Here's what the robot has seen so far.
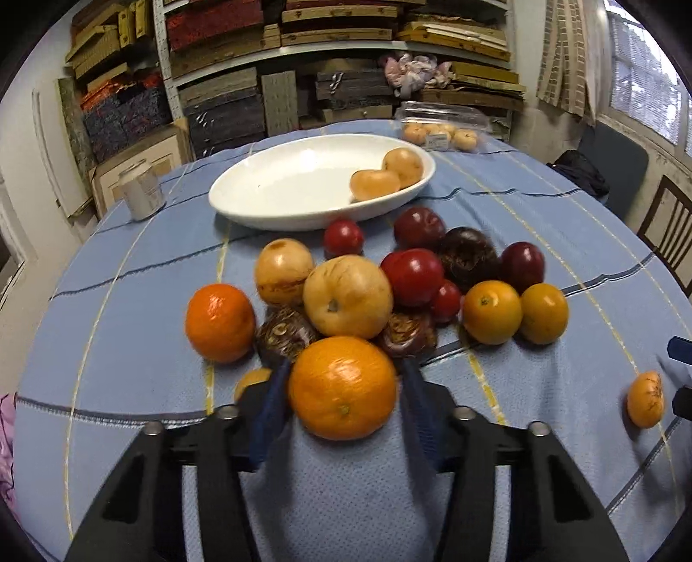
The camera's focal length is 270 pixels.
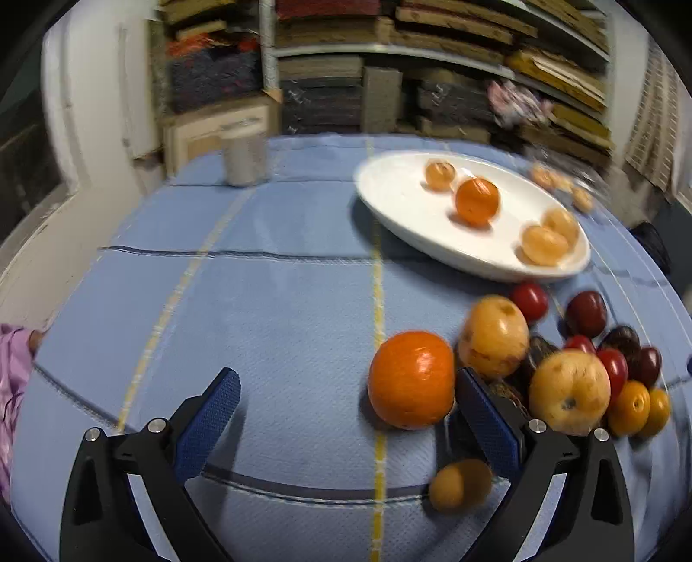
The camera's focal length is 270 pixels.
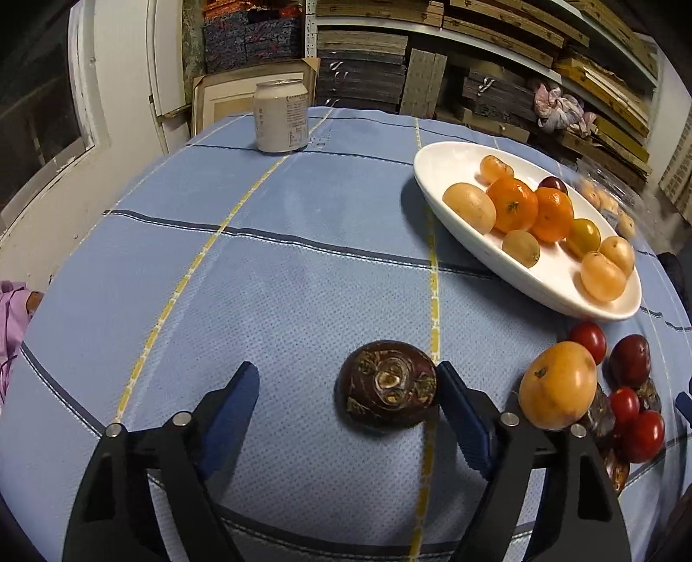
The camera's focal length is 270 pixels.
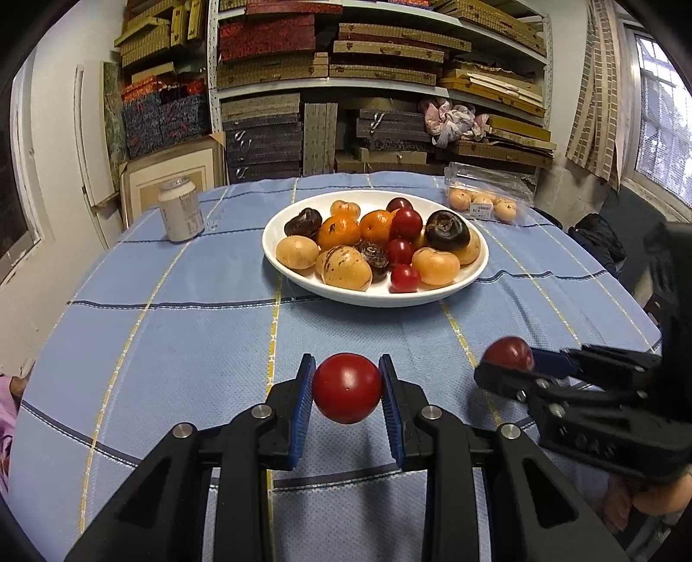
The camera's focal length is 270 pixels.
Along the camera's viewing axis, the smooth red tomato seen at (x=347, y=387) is 10.1 centimetres out.
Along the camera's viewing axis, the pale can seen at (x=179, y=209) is 31.8 centimetres out.
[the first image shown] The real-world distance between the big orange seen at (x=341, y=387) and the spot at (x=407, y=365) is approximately 3.3 centimetres.
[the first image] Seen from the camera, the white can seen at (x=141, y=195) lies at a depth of 29.4 centimetres.
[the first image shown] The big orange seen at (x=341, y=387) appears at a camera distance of 9.6 centimetres.
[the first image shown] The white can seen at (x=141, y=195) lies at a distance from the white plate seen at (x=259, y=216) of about 28.0 centimetres.
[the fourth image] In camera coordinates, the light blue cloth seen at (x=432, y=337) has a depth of 21.7 centimetres.
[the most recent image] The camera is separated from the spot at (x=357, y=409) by 10.1 centimetres.
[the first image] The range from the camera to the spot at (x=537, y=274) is 14.8 centimetres.
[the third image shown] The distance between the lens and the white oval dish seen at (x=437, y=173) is 22.1 centimetres.
